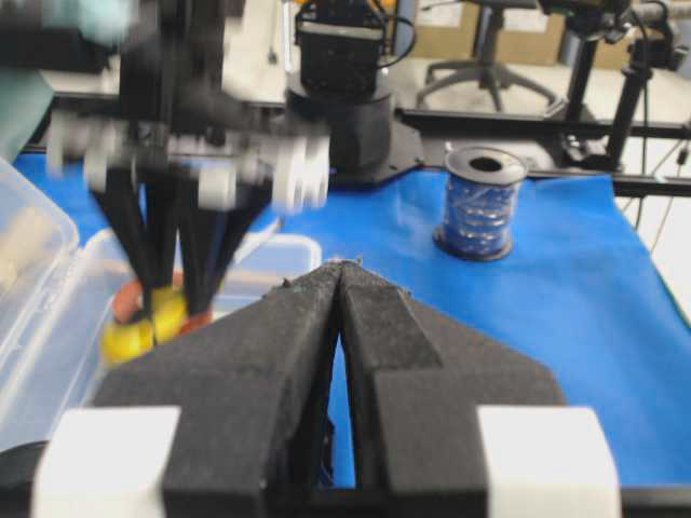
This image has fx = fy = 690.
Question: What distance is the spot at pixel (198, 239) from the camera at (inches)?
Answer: It's 13 in away.

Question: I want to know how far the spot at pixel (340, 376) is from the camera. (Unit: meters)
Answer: About 0.47 m from the camera.

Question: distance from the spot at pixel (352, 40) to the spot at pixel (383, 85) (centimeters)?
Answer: 7 cm or so.

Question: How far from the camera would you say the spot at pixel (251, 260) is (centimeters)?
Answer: About 50 cm.

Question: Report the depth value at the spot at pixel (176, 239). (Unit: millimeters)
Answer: Approximately 355 mm.

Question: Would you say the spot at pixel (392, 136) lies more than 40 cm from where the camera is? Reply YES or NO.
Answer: YES.

